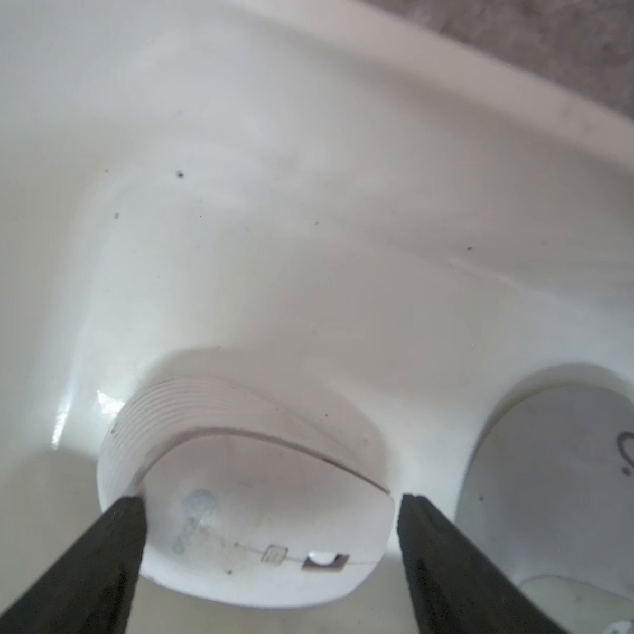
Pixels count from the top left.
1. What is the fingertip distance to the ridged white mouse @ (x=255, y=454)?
~0.016 m
